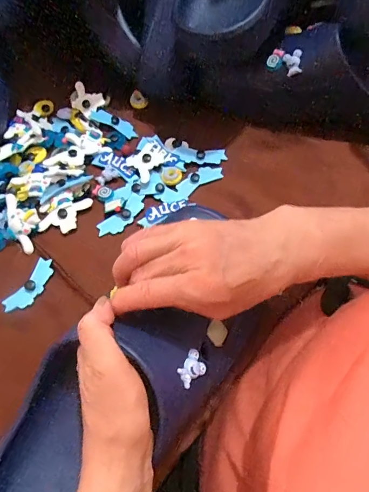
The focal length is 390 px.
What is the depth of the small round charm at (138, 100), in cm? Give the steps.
Opposite edges: (132, 93), (145, 107)
Actual size: about 2.6 cm
Size in the image = sqrt((145 - 132)^2 + (107 - 93)^2) = 19 px
Depth = focal length * actual size / size in the image = 390 * 2.6 / 19 = 53.4 cm
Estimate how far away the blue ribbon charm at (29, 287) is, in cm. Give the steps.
Opposite edges: (51, 259), (6, 312)
Actual size: about 7.0 cm
Size in the image = sqrt((51 - 6)^2 + (312 - 259)^2) = 70 px
Depth = focal length * actual size / size in the image = 390 * 7.0 / 70 = 39.0 cm
